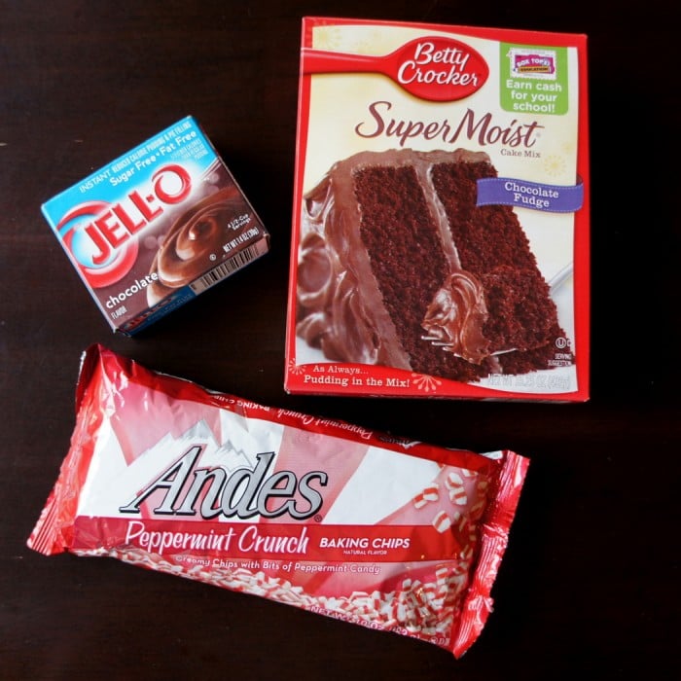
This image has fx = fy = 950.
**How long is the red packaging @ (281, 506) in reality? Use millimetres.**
Somewhere around 219 mm.

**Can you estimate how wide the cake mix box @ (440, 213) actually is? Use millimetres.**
I'd estimate 146 mm.

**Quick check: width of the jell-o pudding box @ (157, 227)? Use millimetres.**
91 mm

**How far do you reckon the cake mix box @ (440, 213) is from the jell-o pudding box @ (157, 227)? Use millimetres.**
The distance is about 142 mm.

